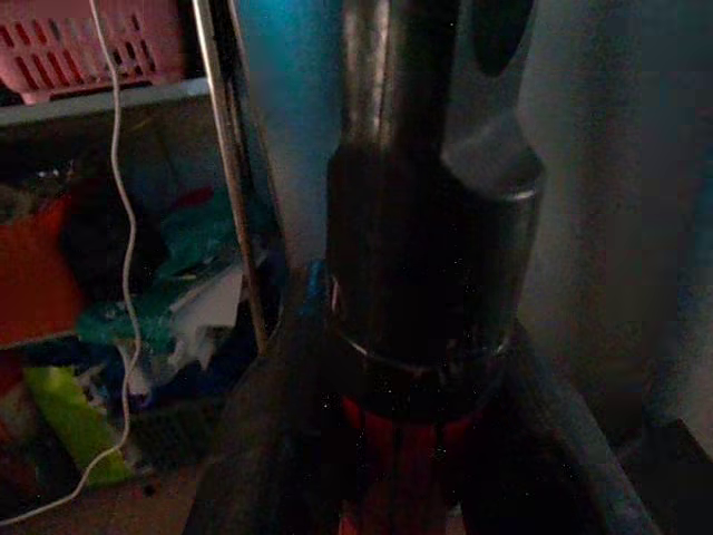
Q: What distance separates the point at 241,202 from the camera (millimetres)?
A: Somewhere near 782 millimetres.
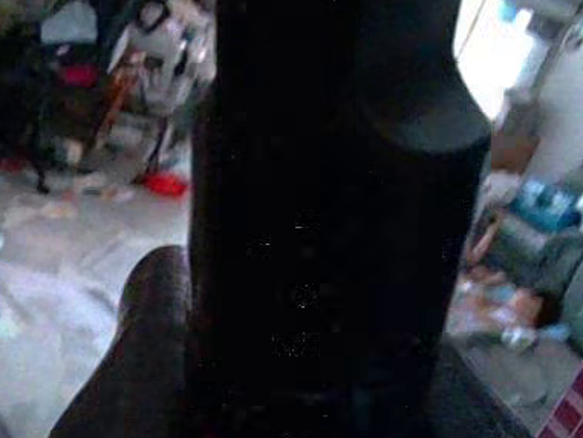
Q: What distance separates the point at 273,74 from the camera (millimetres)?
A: Somewhere near 54 millimetres.
